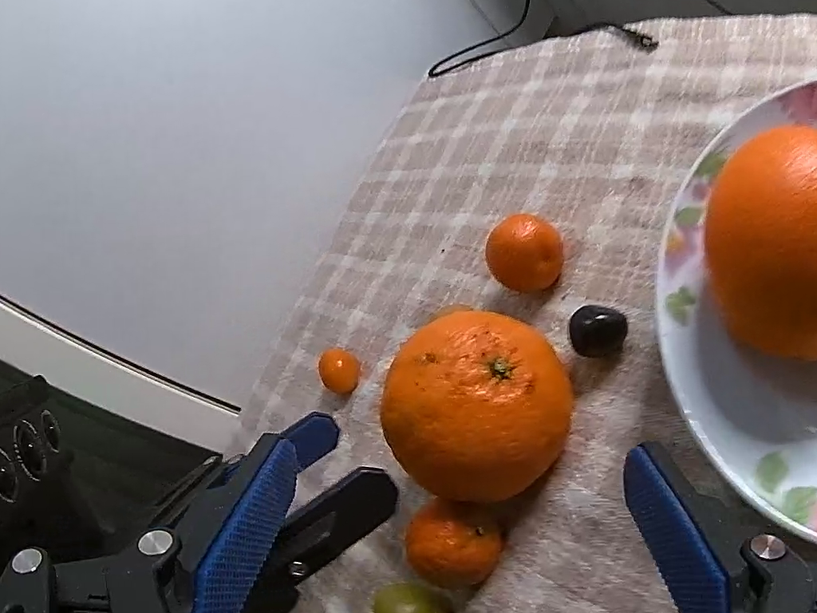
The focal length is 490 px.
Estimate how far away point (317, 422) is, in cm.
20.3
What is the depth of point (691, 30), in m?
0.247
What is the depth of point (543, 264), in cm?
22.4
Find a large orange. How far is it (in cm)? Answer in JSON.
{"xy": [795, 221], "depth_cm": 10.8}
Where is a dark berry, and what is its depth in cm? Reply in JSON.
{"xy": [595, 330], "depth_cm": 18.9}
